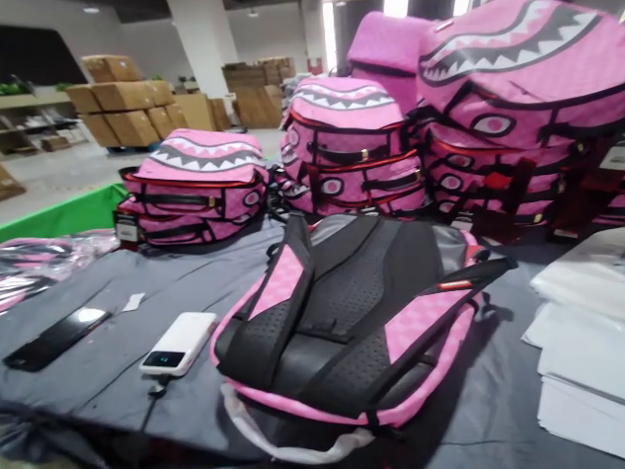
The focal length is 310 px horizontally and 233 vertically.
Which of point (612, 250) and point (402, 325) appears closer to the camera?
point (402, 325)

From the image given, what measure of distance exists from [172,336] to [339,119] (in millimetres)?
727

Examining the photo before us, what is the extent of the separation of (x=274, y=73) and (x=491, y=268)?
7.357 m

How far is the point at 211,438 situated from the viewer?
1.188ft

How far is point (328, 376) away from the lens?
28.5cm

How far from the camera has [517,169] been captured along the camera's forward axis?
0.672 m

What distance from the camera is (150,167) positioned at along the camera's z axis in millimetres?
917

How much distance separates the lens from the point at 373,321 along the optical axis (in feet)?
1.173

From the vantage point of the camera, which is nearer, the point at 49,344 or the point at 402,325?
the point at 402,325

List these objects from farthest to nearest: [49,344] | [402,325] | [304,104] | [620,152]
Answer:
[304,104] > [620,152] > [49,344] > [402,325]

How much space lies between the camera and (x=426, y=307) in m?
0.363

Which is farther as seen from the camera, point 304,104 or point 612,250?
point 304,104

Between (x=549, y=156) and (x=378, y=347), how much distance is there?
2.244ft

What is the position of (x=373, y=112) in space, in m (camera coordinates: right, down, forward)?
(0.166, -0.413, 0.874)

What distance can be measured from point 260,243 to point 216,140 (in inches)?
18.46

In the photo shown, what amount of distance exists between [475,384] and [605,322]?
10.90 inches

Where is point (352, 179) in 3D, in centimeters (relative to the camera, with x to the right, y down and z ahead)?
(10.4, -17.3, 79.8)

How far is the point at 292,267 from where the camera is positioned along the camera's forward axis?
1.505 feet

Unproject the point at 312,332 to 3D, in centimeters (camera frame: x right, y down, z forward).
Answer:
(0.2, 16.5, 36.9)

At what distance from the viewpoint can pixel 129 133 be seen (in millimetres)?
5779

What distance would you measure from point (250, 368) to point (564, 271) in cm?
65.5

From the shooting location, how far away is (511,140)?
65.7cm

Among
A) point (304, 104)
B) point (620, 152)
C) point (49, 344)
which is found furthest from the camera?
point (304, 104)
